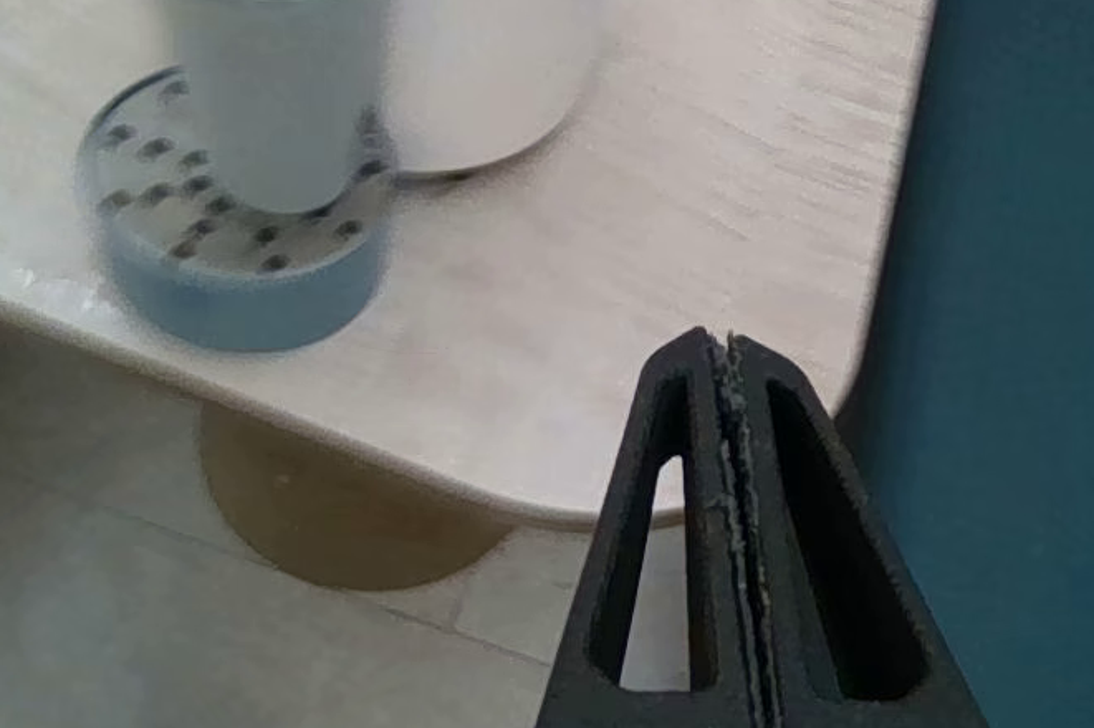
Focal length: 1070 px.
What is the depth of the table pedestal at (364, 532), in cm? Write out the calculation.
True size ≈ 30.7 cm
Edges: (202, 467), (458, 570)
Size in the image = √((458 - 202)² + (570 - 467)²) = 276 px
Distance = focal length × true size / size in the image = 1070 × 30.7 / 276 = 119.0 cm
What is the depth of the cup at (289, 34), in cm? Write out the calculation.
True size ≈ 7.1 cm
Edges: (165, 30), (385, 38)
Size in the image = √((385 - 165)² + (38 - 30)²) = 220 px
Distance = focal length × true size / size in the image = 1070 × 7.1 / 220 = 34.5 cm
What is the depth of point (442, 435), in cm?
44.3
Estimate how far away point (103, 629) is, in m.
1.075
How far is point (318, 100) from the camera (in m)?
0.373
